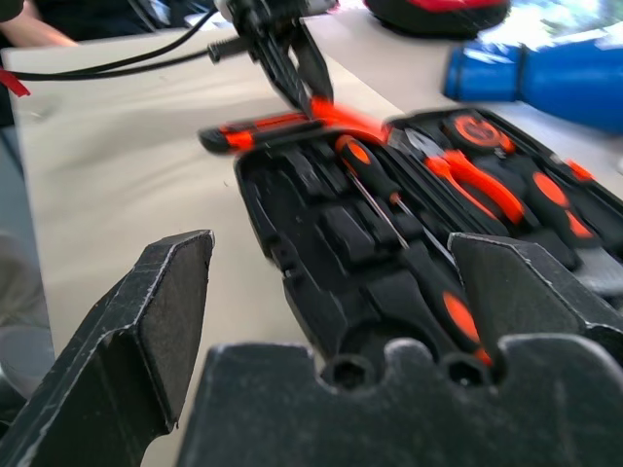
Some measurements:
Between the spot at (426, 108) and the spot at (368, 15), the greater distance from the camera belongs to the spot at (368, 15).
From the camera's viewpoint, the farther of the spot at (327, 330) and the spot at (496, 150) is the spot at (496, 150).
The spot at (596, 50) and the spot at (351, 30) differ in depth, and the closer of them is the spot at (596, 50).
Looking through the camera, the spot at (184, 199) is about 30.0 cm away.
